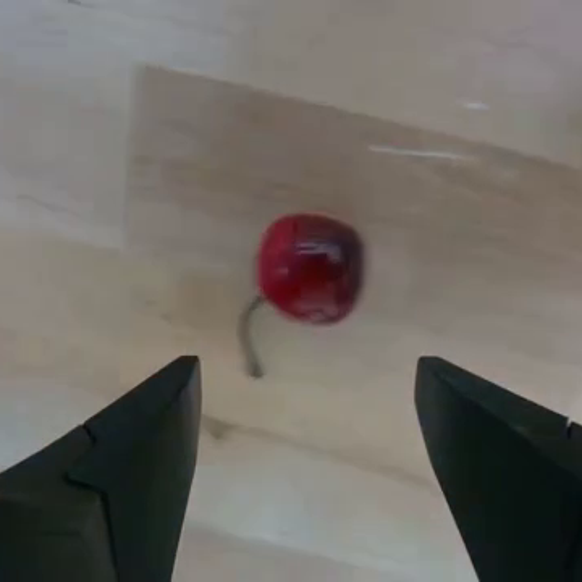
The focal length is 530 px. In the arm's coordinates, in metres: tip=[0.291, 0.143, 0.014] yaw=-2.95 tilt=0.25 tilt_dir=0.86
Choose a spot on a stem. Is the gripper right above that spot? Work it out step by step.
Stem: pixel (246, 337)
Spot straight below the gripper: (333, 330)
Gap right in the image ≈ -0.021 m
Gap up in the image ≈ -0.005 m
Image right, in the arm's axes = (cos(yaw), sin(yaw)) = (cos(-2.95), sin(-2.95)) = (-0.982, -0.190)
Image up, in the arm's axes = (-sin(yaw), cos(yaw)) = (0.190, -0.982)
Move = gap right · image right + gap up · image up = -0.021 · (-0.982, -0.190) + (-0.005) · (0.190, -0.982) = (0.020, 0.009) m
Target = tip + move = (0.291, 0.143) + (0.020, 0.009) = (0.311, 0.152) m
Length of the move = √(0.020² + 0.009²) = 0.022 m
Lined up (within 0.02 m)? 0.022 ≥ 0.02, so no
